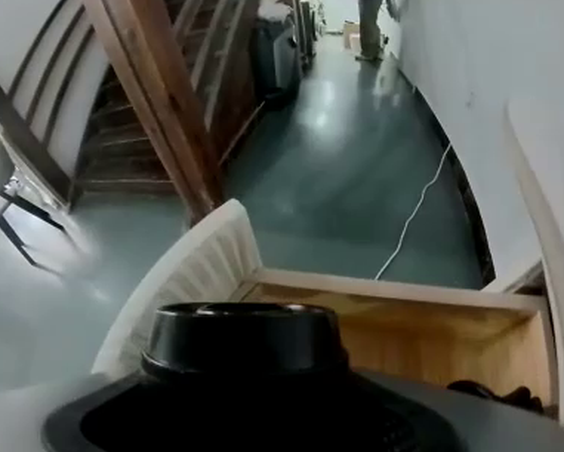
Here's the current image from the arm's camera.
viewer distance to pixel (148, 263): 1.000 metres
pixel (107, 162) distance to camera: 1.475 metres
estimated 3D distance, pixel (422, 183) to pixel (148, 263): 1.574 metres
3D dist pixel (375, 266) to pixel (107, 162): 1.997 metres
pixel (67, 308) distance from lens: 0.835 metres
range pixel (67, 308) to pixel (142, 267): 0.540 metres
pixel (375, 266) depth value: 0.931 metres
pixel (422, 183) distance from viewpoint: 1.235 metres
